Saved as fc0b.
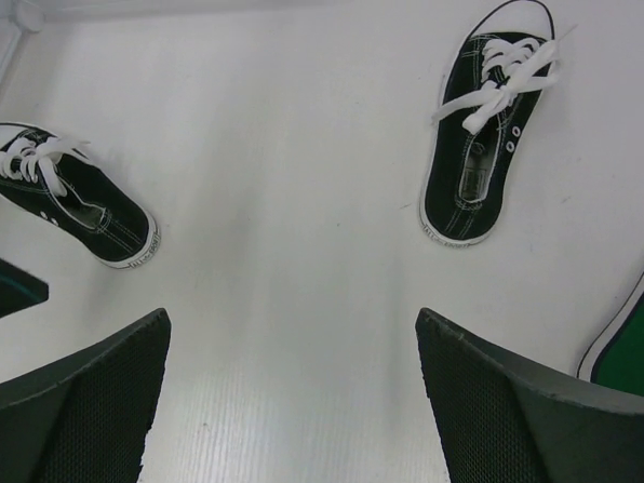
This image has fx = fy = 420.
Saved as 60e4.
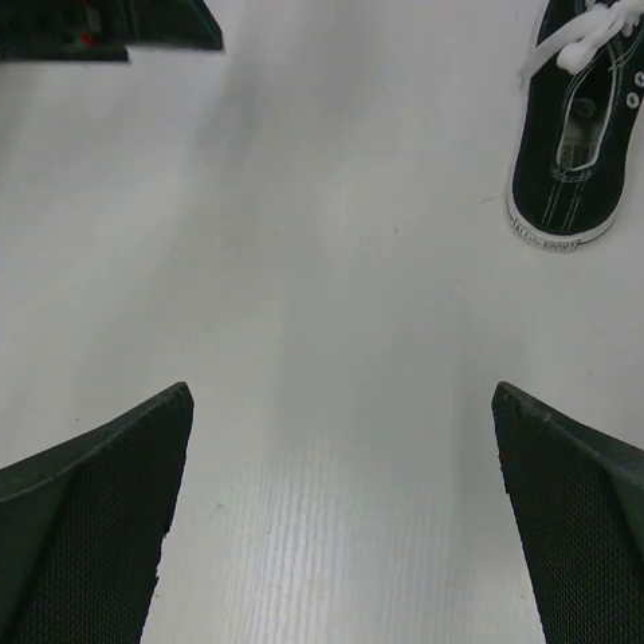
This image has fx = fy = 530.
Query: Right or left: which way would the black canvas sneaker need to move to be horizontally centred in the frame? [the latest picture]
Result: left
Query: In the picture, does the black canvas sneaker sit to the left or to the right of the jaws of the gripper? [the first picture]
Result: left
